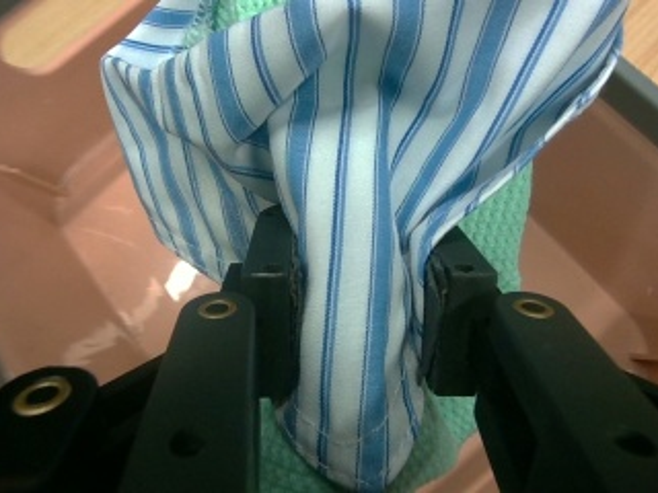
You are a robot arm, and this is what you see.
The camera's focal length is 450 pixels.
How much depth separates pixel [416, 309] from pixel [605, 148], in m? 0.054 m
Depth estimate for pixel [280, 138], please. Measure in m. 0.088 m
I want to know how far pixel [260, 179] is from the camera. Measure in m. 0.101 m
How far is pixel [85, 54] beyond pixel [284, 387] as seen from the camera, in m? 0.103 m
